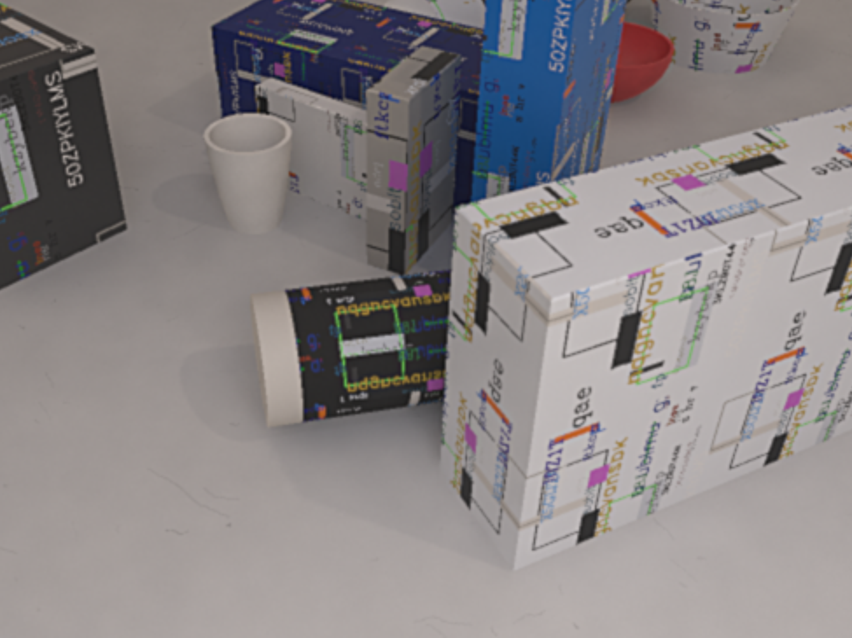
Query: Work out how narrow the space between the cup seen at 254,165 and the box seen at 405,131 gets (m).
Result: 0.057 m
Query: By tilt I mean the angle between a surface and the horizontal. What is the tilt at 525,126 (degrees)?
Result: 90°
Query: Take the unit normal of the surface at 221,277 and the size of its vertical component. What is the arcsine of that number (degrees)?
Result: 90°
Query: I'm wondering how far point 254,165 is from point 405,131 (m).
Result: 0.096 m
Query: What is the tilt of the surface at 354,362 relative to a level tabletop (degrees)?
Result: 62°
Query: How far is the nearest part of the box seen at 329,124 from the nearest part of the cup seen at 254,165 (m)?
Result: 0.014 m
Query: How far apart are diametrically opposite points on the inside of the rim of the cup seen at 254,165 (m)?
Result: 0.043 m
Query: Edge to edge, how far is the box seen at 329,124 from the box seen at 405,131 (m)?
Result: 0.017 m
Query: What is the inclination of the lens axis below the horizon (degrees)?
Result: 38°
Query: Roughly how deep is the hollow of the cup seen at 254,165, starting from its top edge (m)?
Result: 0.053 m
